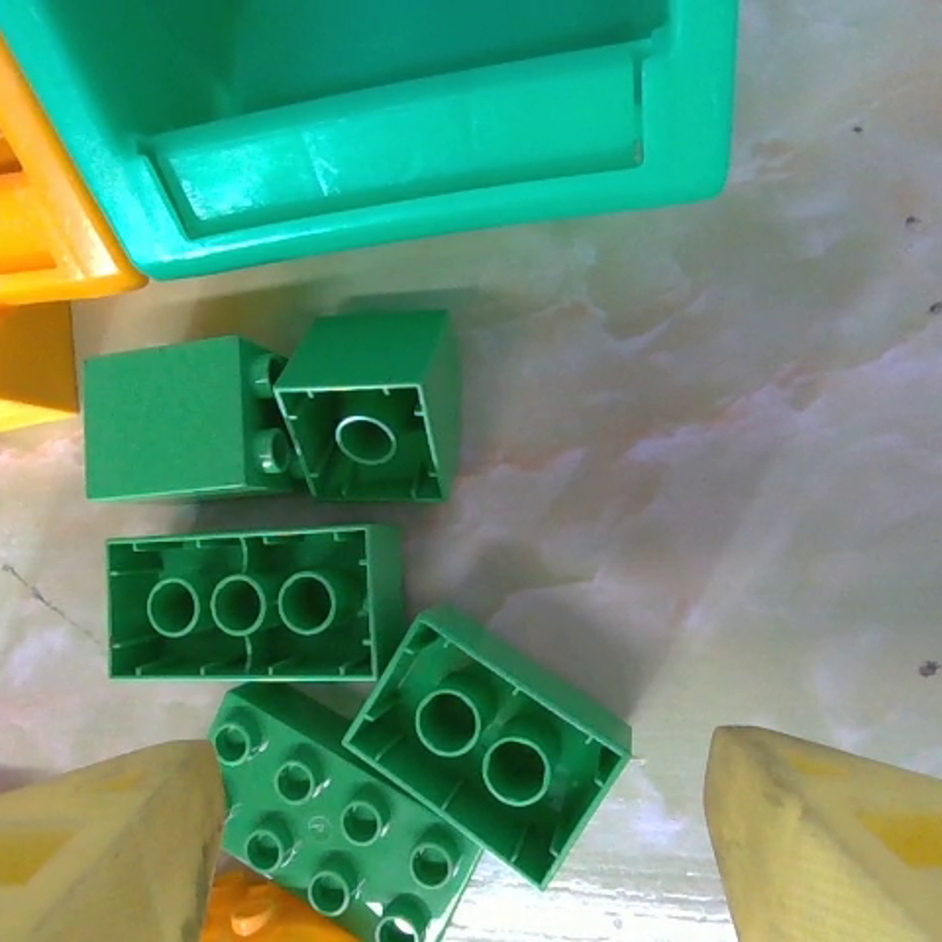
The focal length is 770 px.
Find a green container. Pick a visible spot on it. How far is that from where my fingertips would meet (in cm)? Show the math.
Where the fingertips would meet: at (463, 771), depth ≈ 9.3 cm
Green container: at (240, 132), depth ≈ 14.3 cm
Ahead = object depth - fingertip depth = 14.3 - 9.3 = 5.0 cm
Right of the fingertips ≈ -4.1 cm
Down from the fingertips ≈ -10.0 cm
Total distance = √(ahead² + right² + down²) = √(5.0² + (-4.1)² + (-10.0)²) = 11.9 cm
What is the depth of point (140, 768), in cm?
8.2
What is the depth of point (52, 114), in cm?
13.8
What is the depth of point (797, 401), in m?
0.159
